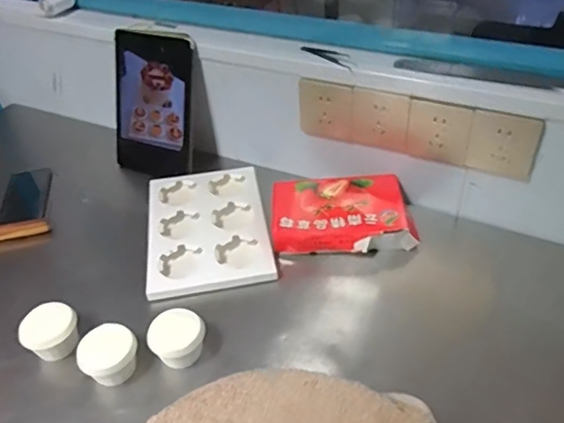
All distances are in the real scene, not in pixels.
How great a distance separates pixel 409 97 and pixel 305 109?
0.163 metres

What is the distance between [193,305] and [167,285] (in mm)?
45

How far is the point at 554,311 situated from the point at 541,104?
1.054ft

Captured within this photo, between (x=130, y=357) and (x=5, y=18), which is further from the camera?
(x=5, y=18)

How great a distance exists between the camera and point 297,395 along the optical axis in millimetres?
465

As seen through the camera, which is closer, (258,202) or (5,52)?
(258,202)

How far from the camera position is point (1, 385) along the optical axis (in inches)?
25.58

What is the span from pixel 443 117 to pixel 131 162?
1.819ft

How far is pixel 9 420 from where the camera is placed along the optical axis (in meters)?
0.616

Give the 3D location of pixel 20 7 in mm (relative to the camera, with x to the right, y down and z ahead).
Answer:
(-495, -386, 1005)

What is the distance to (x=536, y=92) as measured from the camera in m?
0.672

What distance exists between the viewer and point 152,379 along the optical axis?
0.654 m

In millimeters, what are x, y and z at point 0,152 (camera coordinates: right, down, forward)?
(-590, -123, 1111)

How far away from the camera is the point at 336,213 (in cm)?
77.7

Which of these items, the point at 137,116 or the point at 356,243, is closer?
the point at 356,243

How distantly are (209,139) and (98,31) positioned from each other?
1.049 feet

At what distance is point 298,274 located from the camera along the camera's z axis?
0.764 m

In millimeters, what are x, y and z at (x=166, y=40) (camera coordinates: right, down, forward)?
(-183, -271, 842)

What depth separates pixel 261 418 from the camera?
45.3 centimetres

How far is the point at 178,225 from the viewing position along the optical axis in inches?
32.81

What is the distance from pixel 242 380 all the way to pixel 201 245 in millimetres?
318

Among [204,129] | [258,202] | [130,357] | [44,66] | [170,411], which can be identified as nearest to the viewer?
[170,411]

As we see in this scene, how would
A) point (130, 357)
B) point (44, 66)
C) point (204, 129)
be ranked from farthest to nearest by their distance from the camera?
point (44, 66), point (204, 129), point (130, 357)
